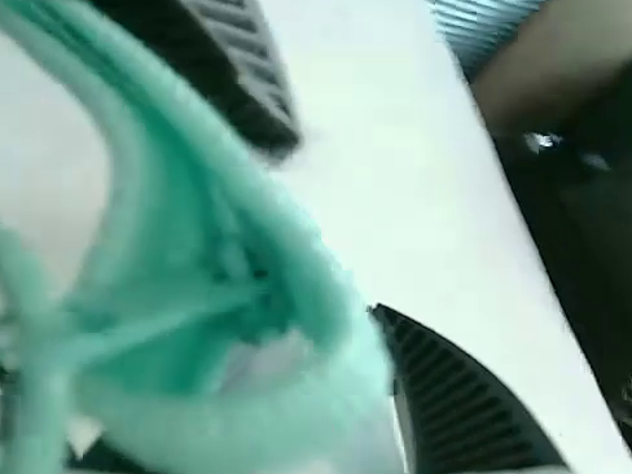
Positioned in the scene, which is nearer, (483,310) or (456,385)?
(456,385)

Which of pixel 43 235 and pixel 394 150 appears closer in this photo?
pixel 43 235

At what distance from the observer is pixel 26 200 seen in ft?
0.976

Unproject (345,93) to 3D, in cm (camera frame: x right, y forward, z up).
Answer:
(2.3, 46.1, 11.3)

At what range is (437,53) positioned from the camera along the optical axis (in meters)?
0.556

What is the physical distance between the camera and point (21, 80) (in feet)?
1.057

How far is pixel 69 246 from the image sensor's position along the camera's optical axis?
0.981 ft

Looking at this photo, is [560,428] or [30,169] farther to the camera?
[560,428]

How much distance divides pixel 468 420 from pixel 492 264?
401 millimetres

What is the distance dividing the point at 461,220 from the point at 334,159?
4.94 inches

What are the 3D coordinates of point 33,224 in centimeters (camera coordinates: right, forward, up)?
(-13.5, 29.4, 0.6)

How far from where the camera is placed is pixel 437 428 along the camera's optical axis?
0.090 m

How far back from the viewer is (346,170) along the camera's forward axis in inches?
16.81

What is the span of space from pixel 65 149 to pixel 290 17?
0.221 m

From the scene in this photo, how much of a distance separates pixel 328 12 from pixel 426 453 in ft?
1.515

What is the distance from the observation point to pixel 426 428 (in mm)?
90

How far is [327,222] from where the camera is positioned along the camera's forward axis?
39.6cm

